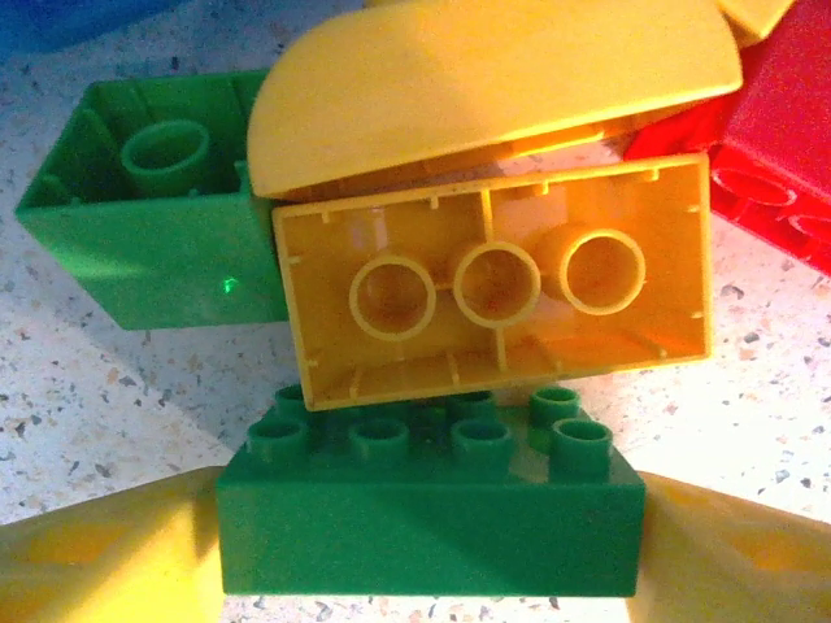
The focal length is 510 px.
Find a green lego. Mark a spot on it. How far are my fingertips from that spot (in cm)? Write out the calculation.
Where the fingertips would meet: at (422, 496), depth ≈ 9.3 cm
Green lego: at (403, 499), depth ≈ 7.3 cm
Ahead = object depth - fingertip depth = 7.3 - 9.3 = -2.0 cm
Right of the fingertips ≈ -0.3 cm
Down from the fingertips ≈ -0.7 cm
Total distance = sqrt(ahead^2 + right^2 + down^2) = sqrt((-2.0)^2 + (-0.3)^2 + (-0.7)^2) = 2.1 cm
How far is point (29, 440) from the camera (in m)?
0.105
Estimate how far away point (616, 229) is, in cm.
8.2
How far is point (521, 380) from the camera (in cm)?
7.9
